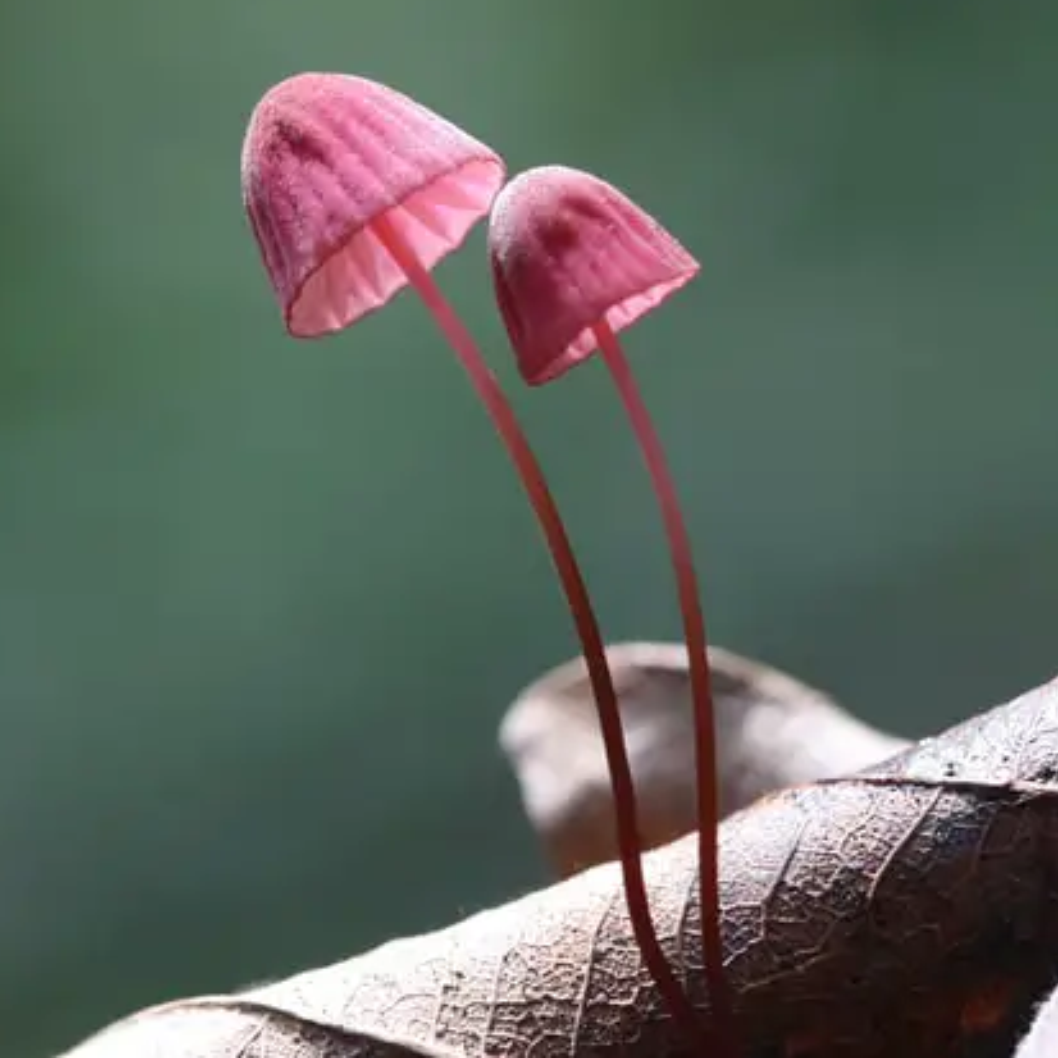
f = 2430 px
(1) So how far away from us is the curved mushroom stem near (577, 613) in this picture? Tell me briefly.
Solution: From the lens, the curved mushroom stem near (577, 613) is about 95 mm away.
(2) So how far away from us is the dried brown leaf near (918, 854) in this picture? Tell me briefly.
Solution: From the lens, the dried brown leaf near (918, 854) is about 96 mm away.
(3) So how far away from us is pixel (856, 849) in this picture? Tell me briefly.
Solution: From the lens, pixel (856, 849) is about 97 mm away.
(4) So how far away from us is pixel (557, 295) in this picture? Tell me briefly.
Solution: From the lens, pixel (557, 295) is about 91 mm away.
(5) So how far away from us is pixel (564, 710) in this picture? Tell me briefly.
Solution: From the lens, pixel (564, 710) is about 138 mm away.
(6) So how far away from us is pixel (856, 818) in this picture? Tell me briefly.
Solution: From the lens, pixel (856, 818) is about 98 mm away.
